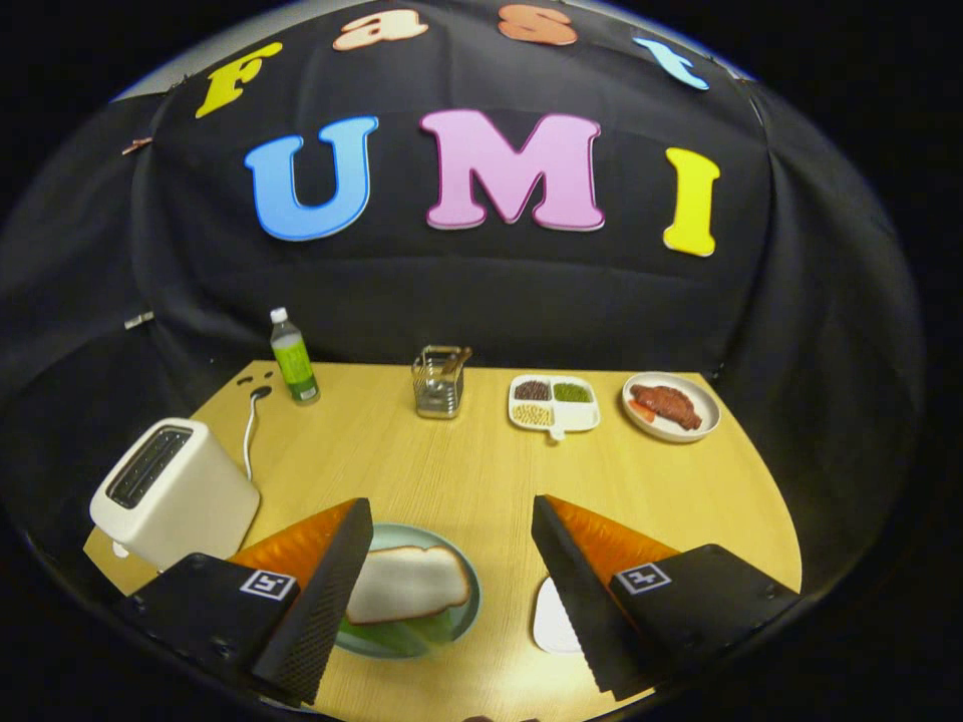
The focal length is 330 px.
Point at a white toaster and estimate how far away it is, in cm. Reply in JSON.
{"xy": [189, 487], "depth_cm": 25.3}
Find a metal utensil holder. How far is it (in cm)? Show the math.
Position in the image: (438, 387)
Edge pixels: (413, 382), (462, 382)
Span in pixels = 462 - 413 = 49 px
Real span ~ 8.7 cm
Distance from the camera = focal length * real span / span in pixels = 330 * 8.7 / 49 = 58.6 cm
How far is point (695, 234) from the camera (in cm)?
53.3
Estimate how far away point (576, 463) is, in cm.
46.1
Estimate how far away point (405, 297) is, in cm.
71.3
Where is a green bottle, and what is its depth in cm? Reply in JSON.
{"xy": [287, 337], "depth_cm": 57.2}
